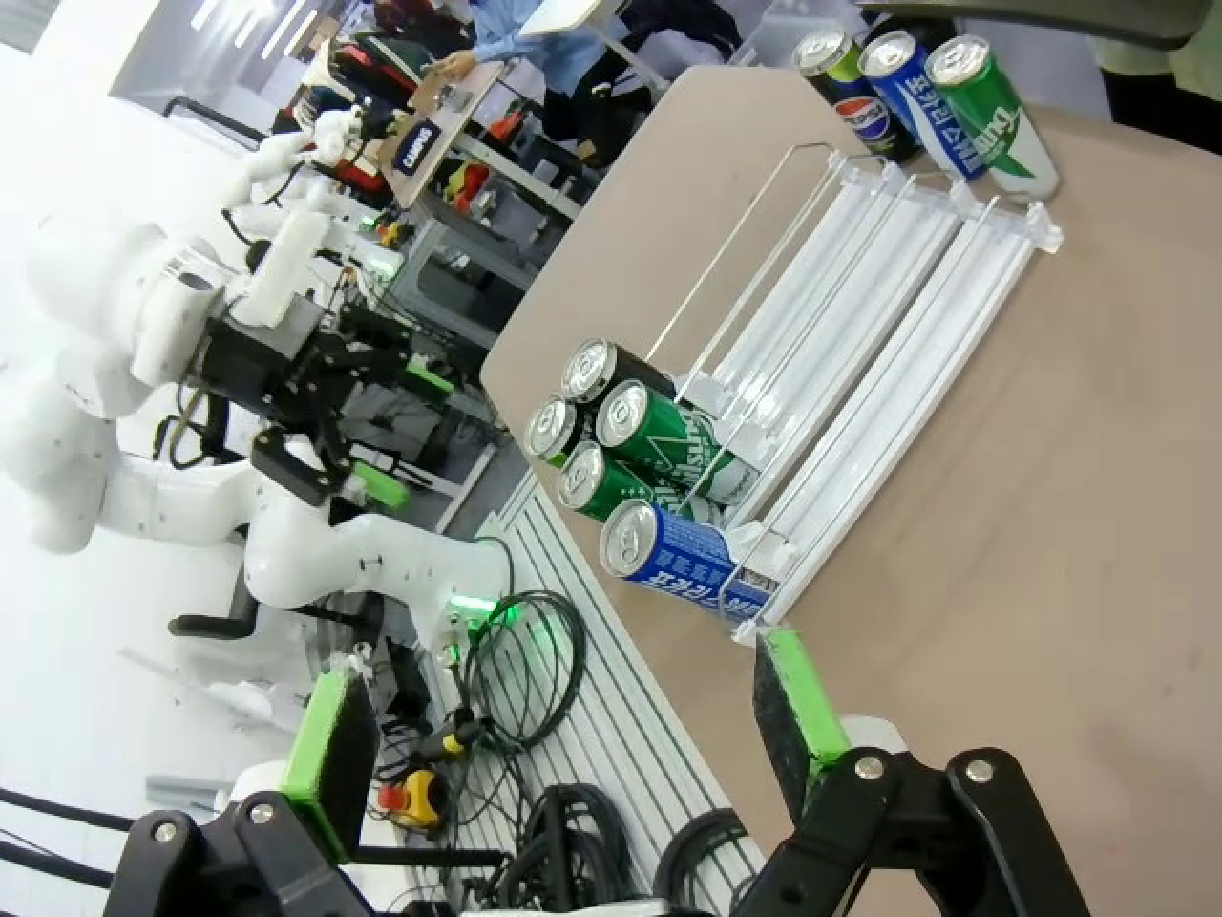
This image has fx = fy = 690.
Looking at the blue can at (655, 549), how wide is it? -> ~5.0 centimeters
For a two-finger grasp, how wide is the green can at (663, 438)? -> ~5.4 centimeters
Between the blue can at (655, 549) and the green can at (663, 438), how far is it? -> ~9.6 centimeters
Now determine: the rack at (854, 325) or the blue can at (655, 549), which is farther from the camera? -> The rack
